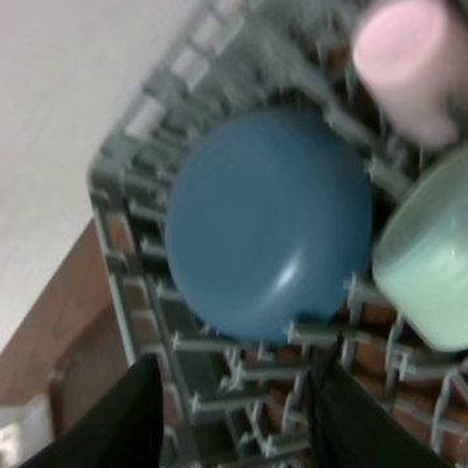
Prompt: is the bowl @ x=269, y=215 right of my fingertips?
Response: Yes

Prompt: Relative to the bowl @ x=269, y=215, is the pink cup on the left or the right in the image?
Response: right

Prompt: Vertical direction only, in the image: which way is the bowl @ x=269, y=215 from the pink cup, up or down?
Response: down

